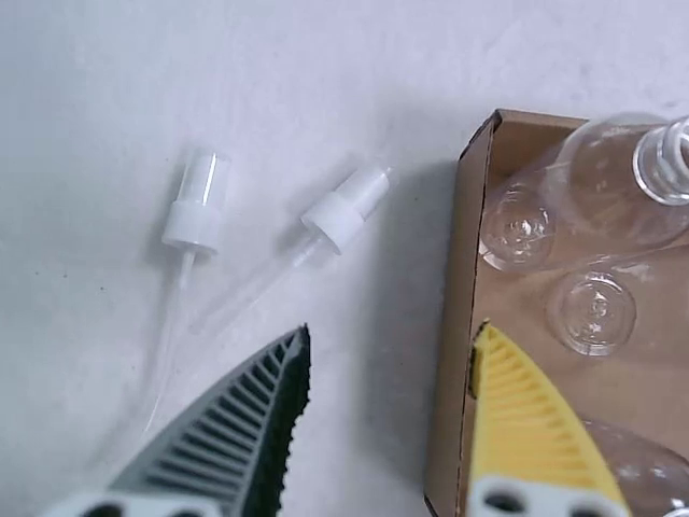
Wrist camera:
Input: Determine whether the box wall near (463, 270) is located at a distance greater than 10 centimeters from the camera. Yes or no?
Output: yes
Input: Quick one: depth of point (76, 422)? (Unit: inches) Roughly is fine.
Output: approx. 8 inches
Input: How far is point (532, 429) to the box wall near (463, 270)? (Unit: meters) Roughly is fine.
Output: approx. 0.11 meters
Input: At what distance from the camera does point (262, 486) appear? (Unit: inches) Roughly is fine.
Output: approx. 3 inches
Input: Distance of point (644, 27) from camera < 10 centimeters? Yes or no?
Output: no
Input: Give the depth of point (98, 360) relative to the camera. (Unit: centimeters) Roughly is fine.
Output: approx. 21 centimeters
